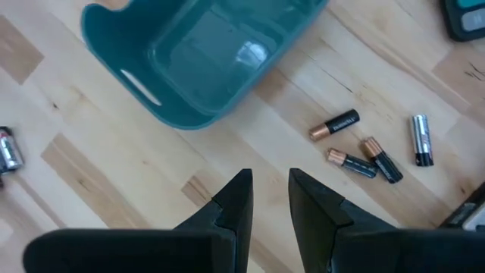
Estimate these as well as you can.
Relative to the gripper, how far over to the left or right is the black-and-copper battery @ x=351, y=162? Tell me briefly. Something like 0.091 m to the right.
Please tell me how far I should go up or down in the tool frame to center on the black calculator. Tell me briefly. The black calculator is 0.070 m up.
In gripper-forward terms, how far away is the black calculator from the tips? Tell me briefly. About 0.151 m, forward only.
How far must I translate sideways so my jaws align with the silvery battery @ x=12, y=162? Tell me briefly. Just about 0.277 m to the left.
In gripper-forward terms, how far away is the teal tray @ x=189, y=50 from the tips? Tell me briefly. Roughly 0.184 m ahead of the tips.
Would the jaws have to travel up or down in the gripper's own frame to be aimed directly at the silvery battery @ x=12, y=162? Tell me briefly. Move the gripper down.
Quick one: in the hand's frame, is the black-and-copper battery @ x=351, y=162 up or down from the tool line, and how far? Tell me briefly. Move 0.049 m down.
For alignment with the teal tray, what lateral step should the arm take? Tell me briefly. From here, 0.070 m to the left.
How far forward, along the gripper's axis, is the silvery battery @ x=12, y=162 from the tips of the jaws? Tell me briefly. Estimated 0.155 m.
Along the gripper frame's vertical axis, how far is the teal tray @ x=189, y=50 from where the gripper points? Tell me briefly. You'd move 0.052 m up.
